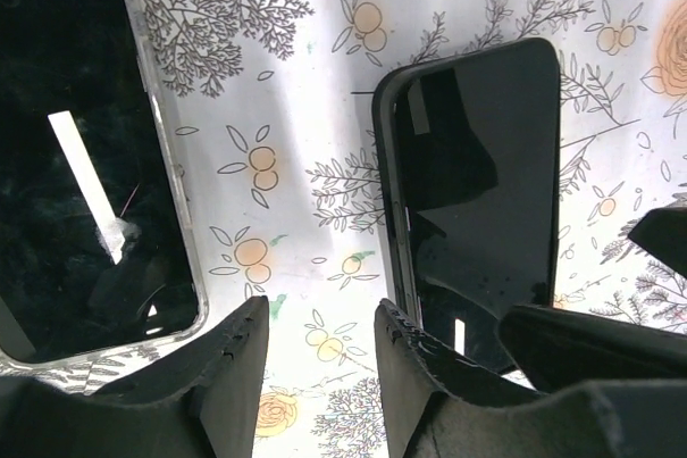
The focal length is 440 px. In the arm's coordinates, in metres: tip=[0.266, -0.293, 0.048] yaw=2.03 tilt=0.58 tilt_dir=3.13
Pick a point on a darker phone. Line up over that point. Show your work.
Darker phone: at (466, 126)
Where the gripper would land: (295, 267)
Offset right in the image ≈ 0.061 m
Offset up in the image ≈ 0.057 m
Image right, in the arm's axes = (cos(yaw), sin(yaw)) = (cos(2.03), sin(2.03)) = (-0.443, 0.896)
Image up, in the arm's axes = (-sin(yaw), cos(yaw)) = (-0.896, -0.443)
Move = offset right · image right + offset up · image up = 0.061 · (-0.443, 0.896) + 0.057 · (-0.896, -0.443) = (-0.078, 0.029) m
New position = tip + move = (0.266, -0.293) + (-0.078, 0.029) = (0.188, -0.264) m
Length of the move = √((-0.078)² + 0.029²) = 0.083 m
Already lined up (within 0.02 m)? 0.083 ≥ 0.02, so no
